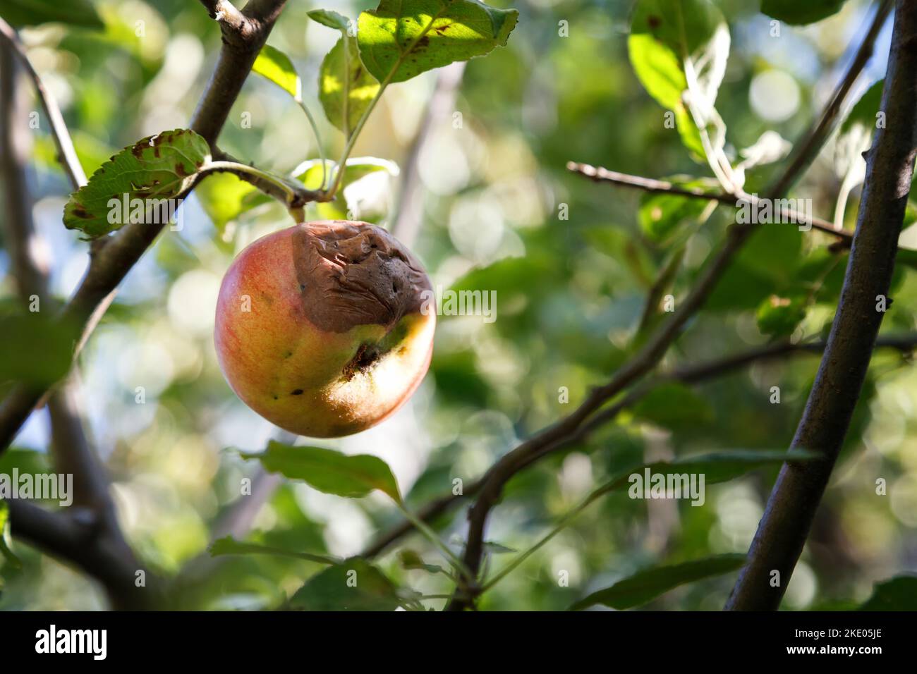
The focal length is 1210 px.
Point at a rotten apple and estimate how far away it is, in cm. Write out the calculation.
Location: (324, 326)
Opposite edges: (226, 376), (427, 275)
Apparent span = √((427 − 226)² + (376 − 275)²) = 225 px
Actual span ≈ 7.2 cm
Depth = focal length × actual span ÷ apparent span = 1210 × 7.2 ÷ 225 = 38.7 cm
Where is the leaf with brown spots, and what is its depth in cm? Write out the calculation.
Location: (137, 183)
Opposite edges: (67, 225), (207, 141)
Apparent span = √((207 − 67)² + (225 − 141)²) = 163 px
Actual span ≈ 5.0 cm
Depth = focal length × actual span ÷ apparent span = 1210 × 5.0 ÷ 163 = 37.1 cm
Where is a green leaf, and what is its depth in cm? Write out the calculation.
Location: (660, 581)
Opposite edges: (568, 609), (745, 555)
Apparent span = √((745 − 568)² + (609 − 555)²) = 185 px
Actual span ≈ 6.0 cm
Depth = focal length × actual span ÷ apparent span = 1210 × 6.0 ÷ 185 = 39.2 cm
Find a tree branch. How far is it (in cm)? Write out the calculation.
Location: (699, 194)
Opposite edges: (567, 164), (850, 235)
Apparent span = √((850 − 567)² + (235 − 164)²) = 292 px
Actual span ≈ 10.7 cm
Depth = focal length × actual span ÷ apparent span = 1210 × 10.7 ÷ 292 = 44.3 cm
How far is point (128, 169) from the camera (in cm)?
37.2
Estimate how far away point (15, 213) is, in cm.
59.3
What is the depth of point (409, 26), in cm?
39.3
